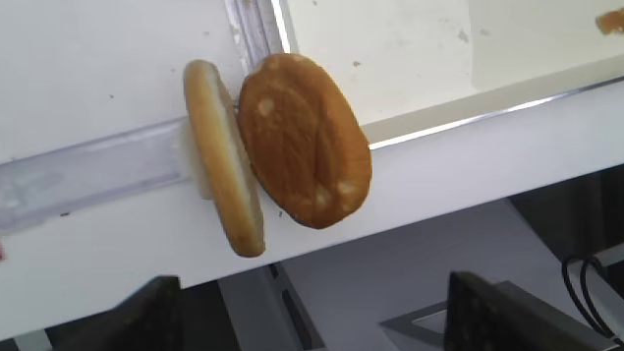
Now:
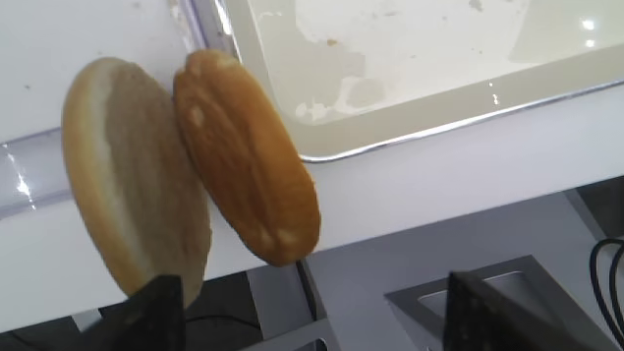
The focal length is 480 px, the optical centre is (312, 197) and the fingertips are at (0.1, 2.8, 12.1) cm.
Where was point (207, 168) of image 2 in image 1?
[266, 153]
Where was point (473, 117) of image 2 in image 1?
[469, 118]
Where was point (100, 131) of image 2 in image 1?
[217, 96]
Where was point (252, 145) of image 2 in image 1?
[323, 111]
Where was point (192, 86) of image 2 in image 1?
[266, 80]
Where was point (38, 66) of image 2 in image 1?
[123, 81]
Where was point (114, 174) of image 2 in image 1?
[228, 127]
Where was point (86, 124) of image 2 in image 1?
[207, 91]
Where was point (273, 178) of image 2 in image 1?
[340, 135]
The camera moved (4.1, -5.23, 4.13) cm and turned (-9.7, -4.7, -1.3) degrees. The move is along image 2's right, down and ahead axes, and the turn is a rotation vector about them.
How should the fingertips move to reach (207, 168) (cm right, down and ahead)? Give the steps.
Same point in image 1: (266, 153)
Lens distortion: small
Without the rotation = (266, 153) rotated by (9.7, 4.7, 1.3) degrees = (307, 69)
Shift in x = 307 - 207 = 100 px
Pixels from centre = 307 - 312 = -5 px
Depth = (focal length · move right - pixels from centre · move ahead) / shift = (480 · 4.1 - (-5) · 4.13) / 100 = (1968 - (-20.65)) / 100 = 1988.65 / 100 = 19.9 cm
Right of the camera = (x - centre x) · depth / focal length = (207 - 312) · 19.9 / 480 = -4.4 cm
Down from the camera = (y - centre y) · depth / focal length = (168 - 197) · 19.9 / 480 = -1.2 cm
Offset = (right, down, depth) - fingertips = (-4.4, -1.2, 19.9) - (0.1, 2.8, 12.1) = (-4.5, -4.0, 7.8) cm
Between the fingers? no
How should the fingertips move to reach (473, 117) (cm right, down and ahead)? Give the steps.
Same point in image 1: (469, 118)
Lens distortion: small
Without the rotation = (469, 118) rotated by (9.7, 4.7, 1.3) degrees = (525, 32)
Shift in y = 32 - 117 = -85 px
Pixels from centre = 32 - 197 = -165 px
Depth = (focal length · move down - pixels from centre · move ahead) / shift = (480 · (-5.23) - (-165) · 4.13) / (-85) = (-2510.4 - (-681.45)) / (-85) = -1828.95 / (-85) = 21.5 cm
Right of the camera = (x - centre x) · depth / focal length = (473 - 312) · 21.5 / 480 = 7.2 cm
Down from the camera = (y - centre y) · depth / focal length = (117 - 197) · 21.5 / 480 = -3.6 cm
Offset = (right, down, depth) - fingertips = (7.2, -3.6, 21.5) - (0.1, 2.8, 12.1) = (7.1, -6.4, 9.4) cm
Between the fingers? no
